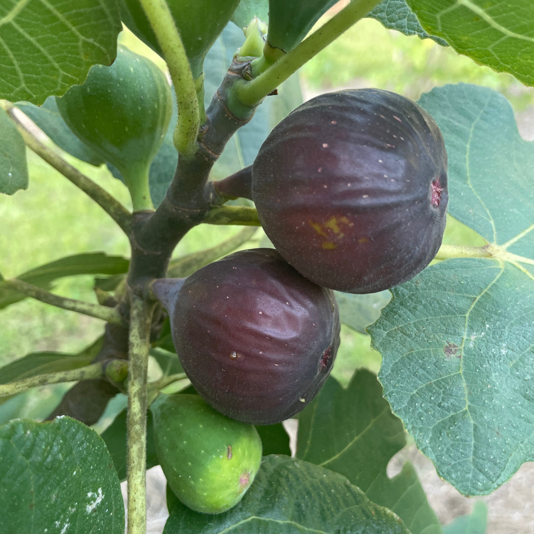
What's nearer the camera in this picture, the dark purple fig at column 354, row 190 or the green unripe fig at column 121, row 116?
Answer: the dark purple fig
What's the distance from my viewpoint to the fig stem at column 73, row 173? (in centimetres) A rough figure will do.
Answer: roughly 26cm
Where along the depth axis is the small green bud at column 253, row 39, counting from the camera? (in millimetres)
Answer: roughly 217mm
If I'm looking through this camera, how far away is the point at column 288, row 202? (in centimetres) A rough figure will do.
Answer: roughly 20cm
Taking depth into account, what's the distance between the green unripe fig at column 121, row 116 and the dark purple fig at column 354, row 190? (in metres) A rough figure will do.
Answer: roughly 0.09m
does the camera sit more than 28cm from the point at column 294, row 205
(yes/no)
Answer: no
